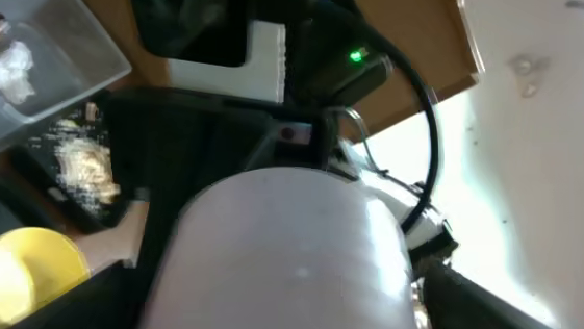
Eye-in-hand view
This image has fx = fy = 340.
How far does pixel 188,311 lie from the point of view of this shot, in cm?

Pixel 188,311 is at a depth of 6.8 centimetres.

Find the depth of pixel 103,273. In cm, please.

From the viewpoint of this photo, pixel 103,273 is 8.0 centimetres away.

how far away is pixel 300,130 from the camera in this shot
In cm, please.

Judging by eye, pixel 300,130 is 15.6 centimetres from the camera.

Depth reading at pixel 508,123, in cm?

From the lens, pixel 508,123 is about 265.9 centimetres away.

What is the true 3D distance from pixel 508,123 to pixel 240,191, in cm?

Between pixel 508,123 and pixel 240,191, the distance is 309.3 centimetres.

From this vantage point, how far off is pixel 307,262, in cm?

The depth of pixel 307,262 is 7.1 centimetres.

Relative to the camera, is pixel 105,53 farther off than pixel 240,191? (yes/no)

yes

